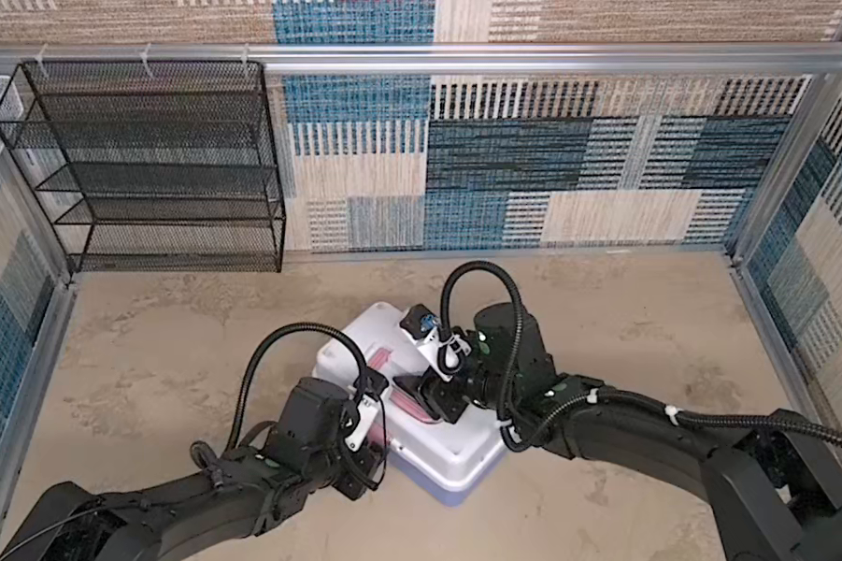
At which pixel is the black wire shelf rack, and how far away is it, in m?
(139, 166), 1.129 m
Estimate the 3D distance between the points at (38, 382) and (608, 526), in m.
0.872
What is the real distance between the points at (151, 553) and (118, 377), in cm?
66.1
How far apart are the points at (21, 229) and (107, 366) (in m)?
0.277
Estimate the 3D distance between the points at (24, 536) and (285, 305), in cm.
72.5
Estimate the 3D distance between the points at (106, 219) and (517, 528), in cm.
81.1
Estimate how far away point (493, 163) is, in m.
1.137
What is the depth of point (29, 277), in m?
1.174
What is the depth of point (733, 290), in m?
1.184
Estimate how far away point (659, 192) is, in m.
1.190
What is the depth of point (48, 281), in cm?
123.8
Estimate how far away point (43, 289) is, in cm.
122.6
